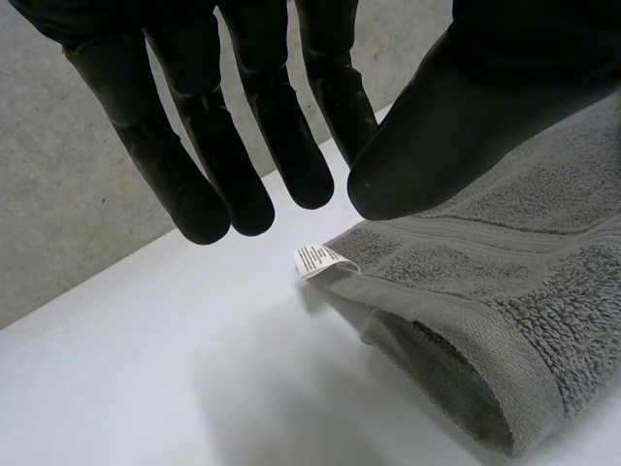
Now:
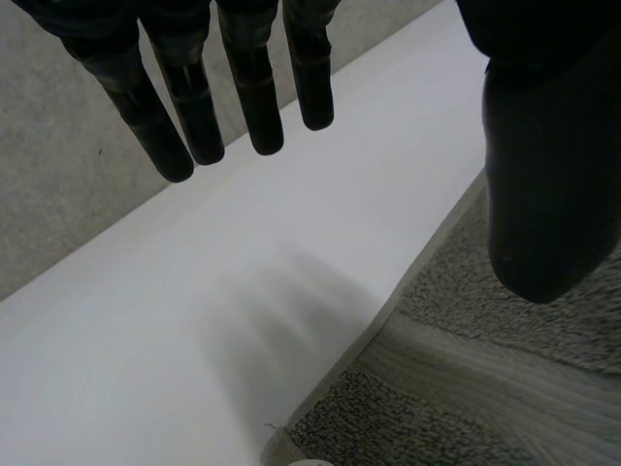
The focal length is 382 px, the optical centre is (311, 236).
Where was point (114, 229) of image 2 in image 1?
[106, 271]
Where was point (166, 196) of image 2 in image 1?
[161, 244]
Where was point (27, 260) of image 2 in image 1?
[23, 296]
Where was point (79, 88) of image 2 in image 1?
[91, 145]
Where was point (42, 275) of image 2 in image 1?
[34, 311]
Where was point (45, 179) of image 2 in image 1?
[50, 222]
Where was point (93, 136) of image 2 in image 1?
[99, 186]
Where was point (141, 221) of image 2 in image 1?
[132, 265]
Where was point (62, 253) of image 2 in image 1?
[57, 292]
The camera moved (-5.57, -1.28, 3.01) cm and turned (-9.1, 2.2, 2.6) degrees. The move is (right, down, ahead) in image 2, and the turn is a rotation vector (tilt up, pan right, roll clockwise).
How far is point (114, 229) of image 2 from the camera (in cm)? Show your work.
In image 1: (106, 271)
Lens distortion: small
Corrected for the turn = (106, 271) rotated by (9.1, -2.2, -2.6) degrees = (88, 220)
Shift in x = 88 − 114 = -26 px
Pixels from centre = 88 − 311 = -223 px
Depth = (focal length × move right − pixels from centre × move ahead) / shift = (382 × (-5.57) − (-223) × 3.01) / (-26) = (-2127.74 − (-671.23)) / (-26) = -1456.51 / (-26) = 56.0 cm
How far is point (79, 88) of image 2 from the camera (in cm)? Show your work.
In image 1: (91, 145)
Lens distortion: small
Corrected for the turn = (91, 145) rotated by (9.1, -2.2, -2.6) degrees = (53, 86)
Shift in x = 53 − 79 = -26 px
Pixels from centre = 53 − 311 = -258 px
Depth = (focal length × move right − pixels from centre × move ahead) / shift = (382 × (-5.57) − (-258) × 3.01) / (-26) = (-2127.74 − (-776.58)) / (-26) = -1351.16 / (-26) = 52.0 cm
